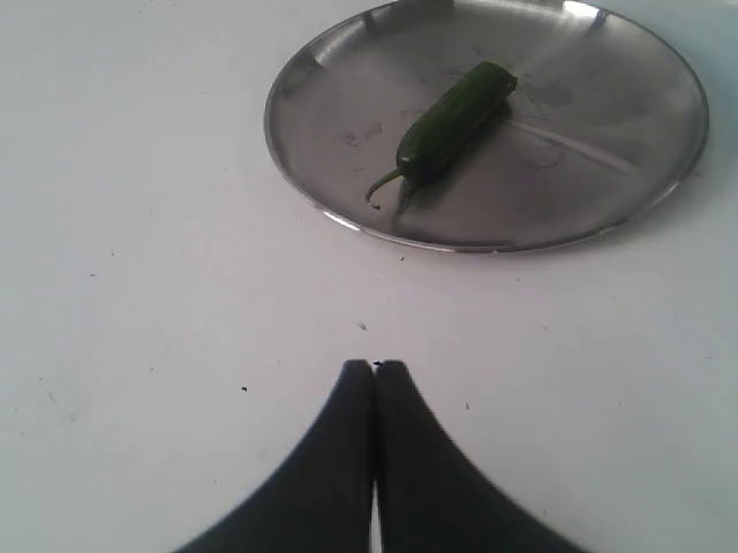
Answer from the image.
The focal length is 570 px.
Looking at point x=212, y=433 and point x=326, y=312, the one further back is point x=326, y=312.
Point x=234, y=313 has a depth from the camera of 0.278 meters.
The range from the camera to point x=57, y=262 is 0.314 meters.
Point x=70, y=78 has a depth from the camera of 0.459 meters.
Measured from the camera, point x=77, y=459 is 0.233 meters away.
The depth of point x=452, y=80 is 0.394 meters.
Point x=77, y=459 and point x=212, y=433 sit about 0.055 meters from each other.
